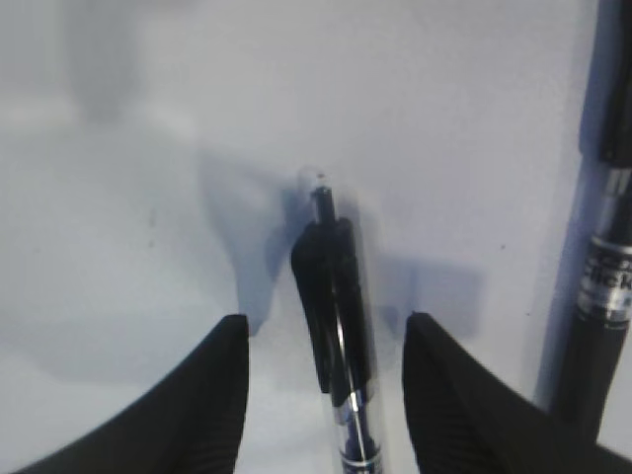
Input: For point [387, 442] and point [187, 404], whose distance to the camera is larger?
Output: Point [387, 442]
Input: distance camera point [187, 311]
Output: Approximately 5.1 inches
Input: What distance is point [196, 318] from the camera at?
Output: Approximately 5.1 inches
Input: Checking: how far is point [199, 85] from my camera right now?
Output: Approximately 4.3 inches
